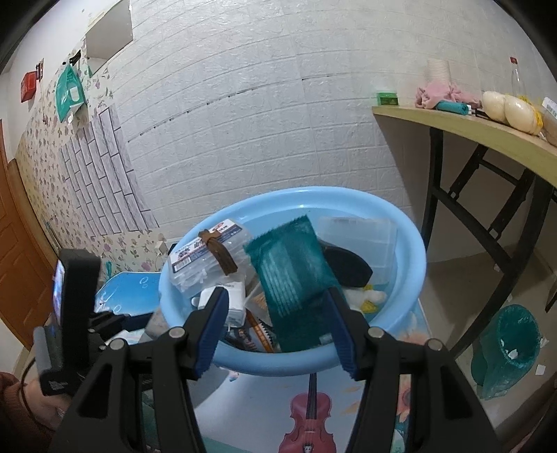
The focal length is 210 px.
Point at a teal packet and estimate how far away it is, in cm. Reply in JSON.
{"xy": [295, 273], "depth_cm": 13.6}
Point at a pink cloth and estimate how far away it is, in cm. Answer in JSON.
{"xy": [432, 95], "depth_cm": 32.1}
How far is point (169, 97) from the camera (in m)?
0.543
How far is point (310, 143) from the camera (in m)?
0.605
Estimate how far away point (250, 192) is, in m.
0.718
